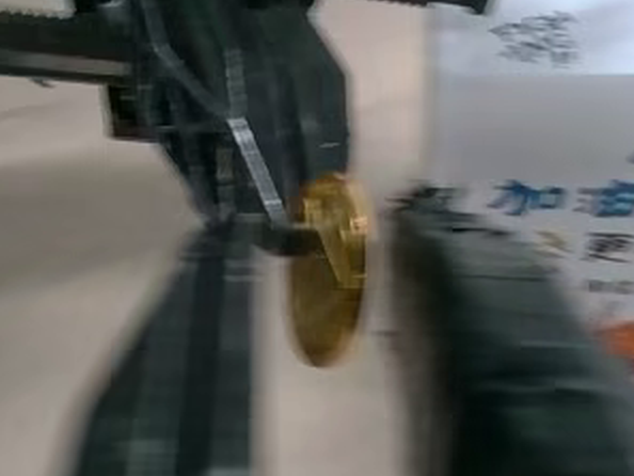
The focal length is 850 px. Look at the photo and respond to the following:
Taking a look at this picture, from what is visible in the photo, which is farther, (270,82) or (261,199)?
(270,82)

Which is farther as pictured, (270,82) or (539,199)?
(539,199)

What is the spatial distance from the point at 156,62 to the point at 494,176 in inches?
4.83

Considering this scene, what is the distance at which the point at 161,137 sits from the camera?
0.15 meters

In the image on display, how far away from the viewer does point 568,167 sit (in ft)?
0.77

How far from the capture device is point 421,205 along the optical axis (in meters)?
0.10

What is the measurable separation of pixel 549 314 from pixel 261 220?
4.7 centimetres

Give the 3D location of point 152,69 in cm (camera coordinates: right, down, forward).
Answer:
(-3.0, -3.1, 14.9)

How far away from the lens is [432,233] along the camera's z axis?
8.8 cm

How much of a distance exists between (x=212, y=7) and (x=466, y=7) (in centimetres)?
7.6

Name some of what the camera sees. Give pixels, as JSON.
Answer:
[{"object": "gold coin", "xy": [327, 272]}]

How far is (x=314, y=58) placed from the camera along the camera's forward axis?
0.15 metres

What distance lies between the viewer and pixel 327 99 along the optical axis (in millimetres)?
141

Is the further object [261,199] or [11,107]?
[11,107]

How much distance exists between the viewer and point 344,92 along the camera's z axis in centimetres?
14.6

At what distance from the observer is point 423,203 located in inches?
3.81

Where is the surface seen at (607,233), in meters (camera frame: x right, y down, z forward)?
(0.083, -0.002, 0.250)

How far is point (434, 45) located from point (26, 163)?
0.24 meters
